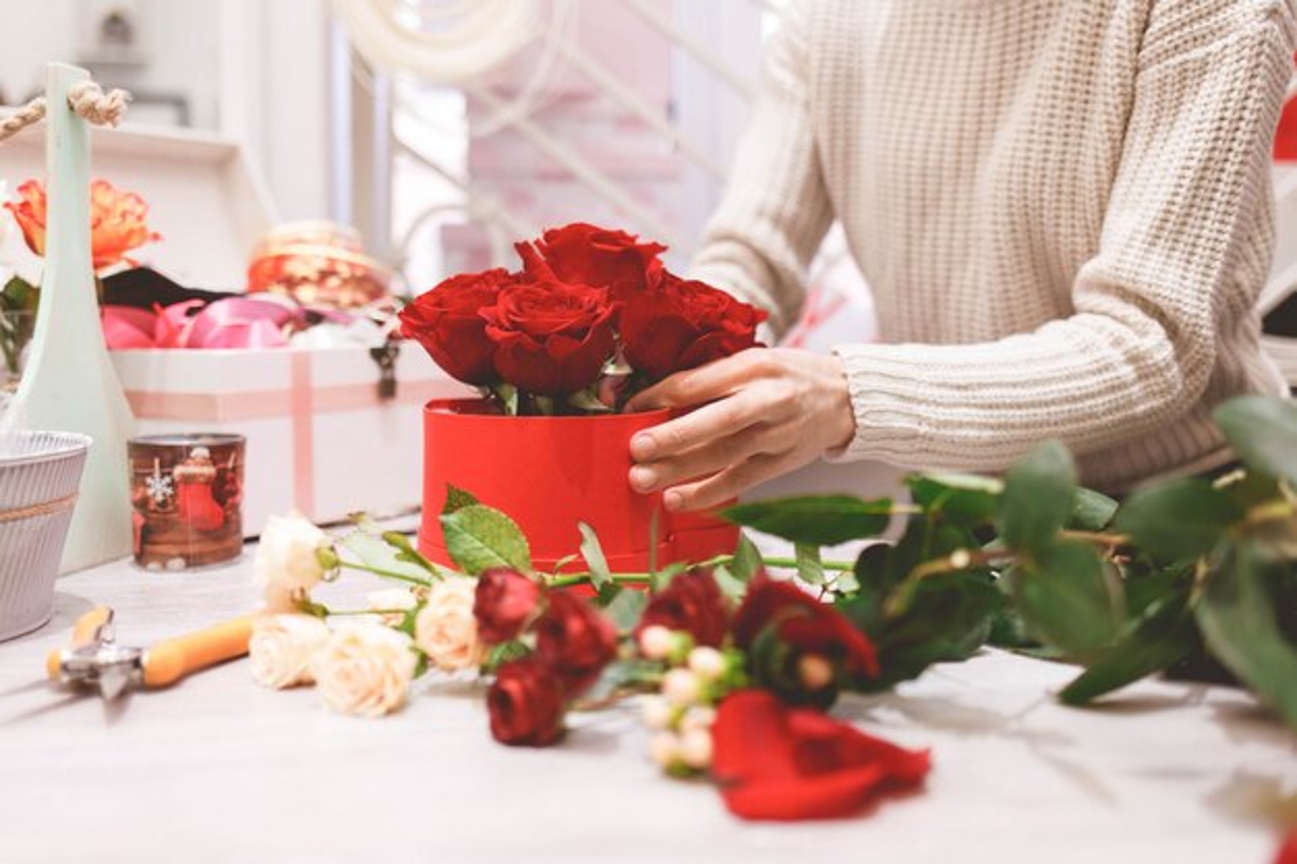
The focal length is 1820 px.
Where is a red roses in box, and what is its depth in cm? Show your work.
Location: (579, 324)
Endpoints: (405, 332), (765, 315)
Size in pixels = sqrt((765 - 405)^2 + (332 - 315)^2) = 360 px
Real size: about 21.1 cm
Depth = focal length * real size / size in pixels = 1820 * 21.1 / 360 = 106.7 cm
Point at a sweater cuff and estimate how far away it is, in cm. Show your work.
Location: (879, 409)
Endpoints: (865, 347), (896, 465)
Size in pixels = sqrt((896 - 865)^2 + (465 - 347)^2) = 122 px
Real size: about 8.5 cm
Depth = focal length * real size / size in pixels = 1820 * 8.5 / 122 = 126.8 cm
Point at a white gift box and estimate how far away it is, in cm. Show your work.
Location: (295, 421)
Endpoints: (125, 384), (419, 450)
Size in pixels = sqrt((419 - 125)^2 + (450 - 384)^2) = 301 px
Real size: about 23.8 cm
Depth = focal length * real size / size in pixels = 1820 * 23.8 / 301 = 143.9 cm
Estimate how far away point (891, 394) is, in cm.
127.4
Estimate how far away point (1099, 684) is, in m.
0.932
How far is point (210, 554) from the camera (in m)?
1.270
